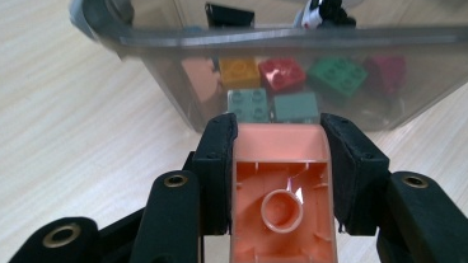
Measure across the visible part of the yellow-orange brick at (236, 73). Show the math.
Actual size ≈ 2.0 cm
Endpoints: (220, 74), (258, 72)
Apparent size = √((258 − 220)² + (74 − 72)²) = 38 px
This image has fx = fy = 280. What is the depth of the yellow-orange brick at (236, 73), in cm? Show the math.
Depth = focal length × actual size / apparent size = 280 × 2.0 / 38 = 14.7 cm
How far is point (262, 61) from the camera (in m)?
0.14
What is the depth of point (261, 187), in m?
0.09
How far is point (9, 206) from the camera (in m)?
0.21
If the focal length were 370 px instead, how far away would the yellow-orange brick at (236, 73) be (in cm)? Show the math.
Depth = focal length × actual size / apparent size = 370 × 2.0 / 38 = 19.5 cm
